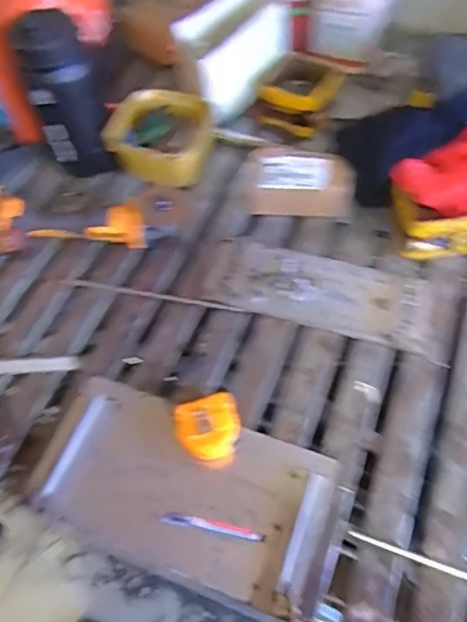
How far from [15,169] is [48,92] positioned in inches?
9.89

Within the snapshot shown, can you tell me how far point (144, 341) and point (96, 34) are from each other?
71.7 centimetres

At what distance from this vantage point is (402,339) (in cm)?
77.5

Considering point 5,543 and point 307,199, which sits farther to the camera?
point 5,543

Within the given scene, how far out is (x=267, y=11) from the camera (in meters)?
0.94

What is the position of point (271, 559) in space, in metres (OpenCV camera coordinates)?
(0.046, 0.302, 0.622)

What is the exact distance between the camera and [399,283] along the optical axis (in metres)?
0.82

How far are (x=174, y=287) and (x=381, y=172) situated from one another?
401mm

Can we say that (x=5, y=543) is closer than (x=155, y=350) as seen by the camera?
No

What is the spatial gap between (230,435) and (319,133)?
0.68m

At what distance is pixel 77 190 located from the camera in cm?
99.5

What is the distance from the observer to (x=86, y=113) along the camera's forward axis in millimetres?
910

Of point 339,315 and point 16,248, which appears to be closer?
point 339,315

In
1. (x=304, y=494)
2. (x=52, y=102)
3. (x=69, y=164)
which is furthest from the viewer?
(x=69, y=164)

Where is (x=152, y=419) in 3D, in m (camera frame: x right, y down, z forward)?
(-0.115, 0.154, 0.735)

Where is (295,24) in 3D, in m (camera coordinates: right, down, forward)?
(0.126, -0.574, 1.051)

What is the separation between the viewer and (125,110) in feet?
3.18

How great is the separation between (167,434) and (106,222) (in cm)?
37.2

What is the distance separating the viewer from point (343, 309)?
804 mm

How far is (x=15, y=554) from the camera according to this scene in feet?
4.69

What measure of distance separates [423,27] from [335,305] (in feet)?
2.61

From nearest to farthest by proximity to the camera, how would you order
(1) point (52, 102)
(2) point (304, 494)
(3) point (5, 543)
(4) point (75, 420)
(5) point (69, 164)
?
(2) point (304, 494)
(4) point (75, 420)
(1) point (52, 102)
(5) point (69, 164)
(3) point (5, 543)

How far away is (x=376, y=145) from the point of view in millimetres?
874
